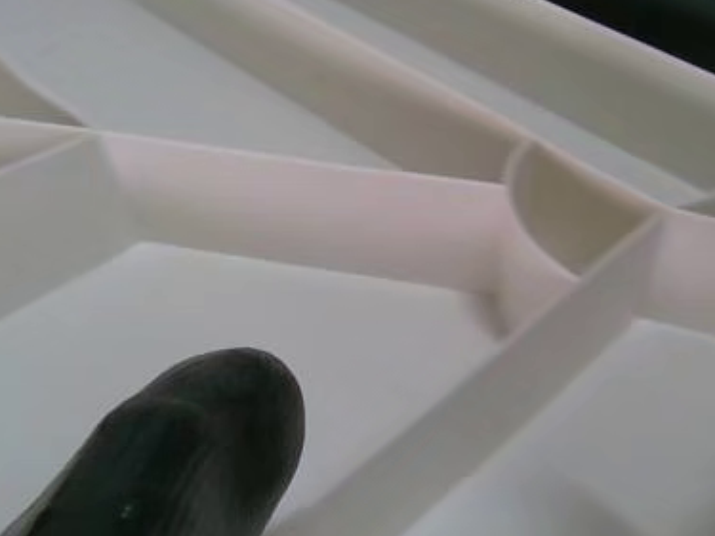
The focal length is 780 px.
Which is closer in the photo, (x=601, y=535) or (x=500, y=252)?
(x=601, y=535)

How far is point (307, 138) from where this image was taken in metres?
0.242

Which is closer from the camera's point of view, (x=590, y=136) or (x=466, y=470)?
(x=466, y=470)

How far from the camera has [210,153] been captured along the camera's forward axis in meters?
0.191

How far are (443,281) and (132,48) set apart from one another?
16.0 centimetres

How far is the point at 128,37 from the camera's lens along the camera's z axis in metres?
0.295

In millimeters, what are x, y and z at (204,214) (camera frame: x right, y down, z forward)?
(-38, -13, 204)

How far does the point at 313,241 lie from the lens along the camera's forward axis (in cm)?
19.8

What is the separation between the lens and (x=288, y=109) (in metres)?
0.255

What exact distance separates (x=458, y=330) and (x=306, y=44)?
120mm

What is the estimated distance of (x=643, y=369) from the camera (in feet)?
0.534

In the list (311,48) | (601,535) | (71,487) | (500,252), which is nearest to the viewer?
(71,487)

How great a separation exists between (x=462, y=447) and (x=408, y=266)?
0.188ft

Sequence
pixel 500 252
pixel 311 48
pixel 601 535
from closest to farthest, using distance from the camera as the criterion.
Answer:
pixel 601 535 < pixel 500 252 < pixel 311 48

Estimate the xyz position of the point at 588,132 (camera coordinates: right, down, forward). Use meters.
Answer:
(0.073, -0.043, 0.241)

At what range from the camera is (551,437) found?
0.503 ft

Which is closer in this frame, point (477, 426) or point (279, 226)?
point (477, 426)

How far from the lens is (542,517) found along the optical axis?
139mm

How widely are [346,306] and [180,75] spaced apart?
0.123 m

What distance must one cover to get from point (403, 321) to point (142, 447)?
0.392ft

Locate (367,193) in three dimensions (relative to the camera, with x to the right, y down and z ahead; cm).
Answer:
(0.3, -1.7, 18.6)

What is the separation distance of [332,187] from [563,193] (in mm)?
57

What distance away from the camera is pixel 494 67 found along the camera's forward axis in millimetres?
262
